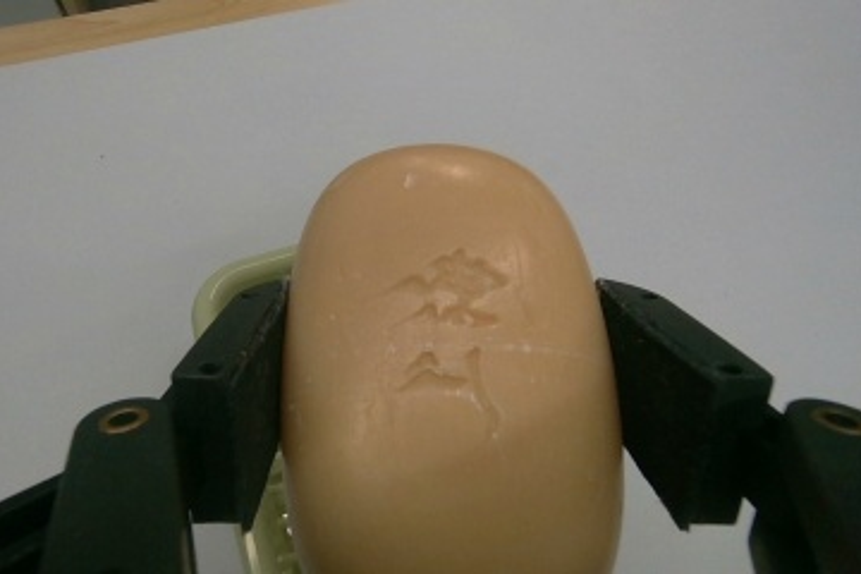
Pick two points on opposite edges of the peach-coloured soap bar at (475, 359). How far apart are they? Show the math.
True size ≈ 5.2 cm
Edges: (285, 359), (608, 359)
Apparent size = 608 - 285 = 323 px
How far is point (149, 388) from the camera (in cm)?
18.8
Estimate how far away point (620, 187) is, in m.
0.247
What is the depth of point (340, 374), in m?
0.077
